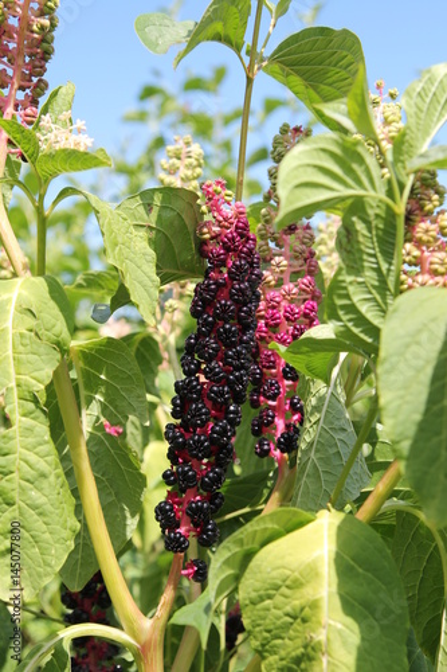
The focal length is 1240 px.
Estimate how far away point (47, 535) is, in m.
0.412
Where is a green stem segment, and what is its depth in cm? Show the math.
Position in the image: (95, 511)
Opposite edges: (55, 371), (138, 643)
Size in the image = sqrt((138 - 55)^2 + (643 - 371)^2) = 284 px
Physical size ≈ 9.9 cm
Distance = focal length * physical size / size in the image = 1240 * 9.9 / 284 = 43.2 cm
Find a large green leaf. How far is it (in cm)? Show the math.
Position in the image: (106, 450)
Opposite edges: (79, 588), (112, 340)
Size in the image = sqrt((112 - 79)^2 + (588 - 340)^2) = 250 px
Physical size ≈ 9.6 cm
Distance = focal length * physical size / size in the image = 1240 * 9.6 / 250 = 47.6 cm
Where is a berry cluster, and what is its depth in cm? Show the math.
Position in the image: (212, 376)
Opposite edges: (185, 573), (223, 183)
Size in the image = sqrt((223 - 185)^2 + (573 - 183)^2) = 392 px
Physical size ≈ 13.8 cm
Distance = focal length * physical size / size in the image = 1240 * 13.8 / 392 = 43.7 cm
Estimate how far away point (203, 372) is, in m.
0.440
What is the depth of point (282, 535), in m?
0.389
